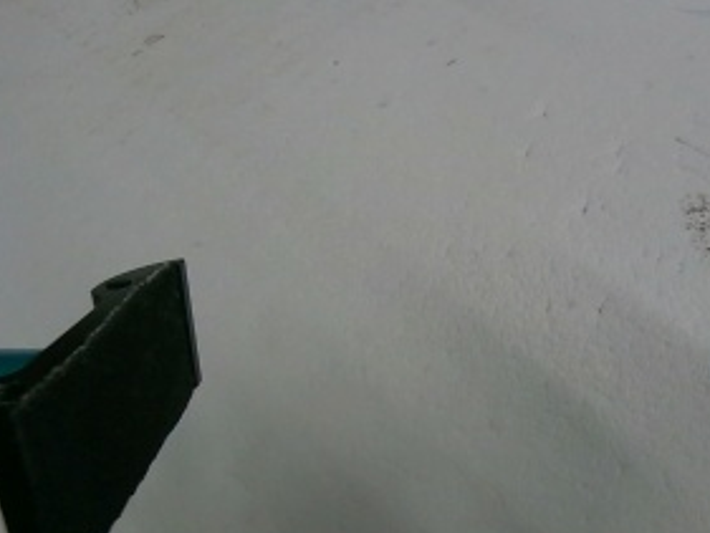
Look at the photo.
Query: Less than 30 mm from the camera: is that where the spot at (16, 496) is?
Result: no
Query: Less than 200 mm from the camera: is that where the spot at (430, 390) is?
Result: yes
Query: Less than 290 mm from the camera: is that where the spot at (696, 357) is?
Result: yes
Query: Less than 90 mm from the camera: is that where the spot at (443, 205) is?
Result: no
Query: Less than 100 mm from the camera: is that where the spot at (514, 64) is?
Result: no
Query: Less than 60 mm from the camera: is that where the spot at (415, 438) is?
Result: no
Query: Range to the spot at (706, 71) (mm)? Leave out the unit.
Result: 182
